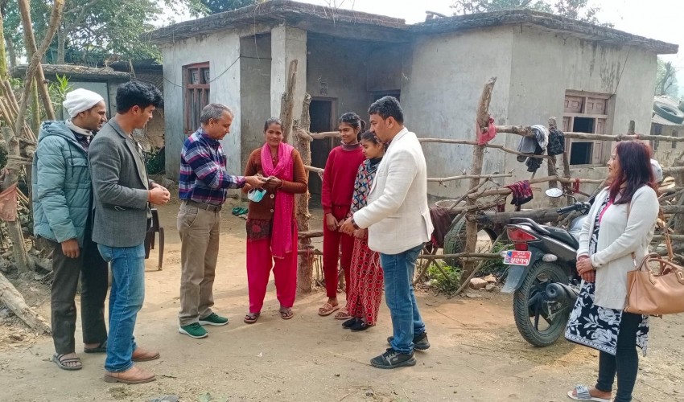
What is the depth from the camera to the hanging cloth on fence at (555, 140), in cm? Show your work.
Opposite edges: (557, 128), (555, 155)
Real size across the view ≈ 28.7 cm
Size in pixels = √((557 - 555)² + (155 - 128)²) = 27 px
Focal length ≈ 540 px
Distance = focal length · real size / size in pixels = 540 · 28.7 / 27 = 574.0 cm
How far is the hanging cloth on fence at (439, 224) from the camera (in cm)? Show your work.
Opposite edges: (439, 207), (441, 247)
Real size across the view ≈ 40.1 cm
Size in pixels = √((441 - 439)² + (247 - 207)²) = 40 px
Distance = focal length · real size / size in pixels = 540 · 40.1 / 40 = 541.4 cm
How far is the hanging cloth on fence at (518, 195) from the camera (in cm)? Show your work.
Opposite edges: (511, 184), (519, 211)
Real size across the view ≈ 27.9 cm
Size in pixels = √((519 - 511)² + (211 - 184)²) = 28 px
Distance = focal length · real size / size in pixels = 540 · 27.9 / 28 = 538.1 cm
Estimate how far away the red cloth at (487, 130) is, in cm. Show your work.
Opposite edges: (488, 118), (488, 143)
Real size across the view ≈ 23.1 cm
Size in pixels = 143 - 118 = 25 px
Distance = focal length · real size / size in pixels = 540 · 23.1 / 25 = 499.0 cm
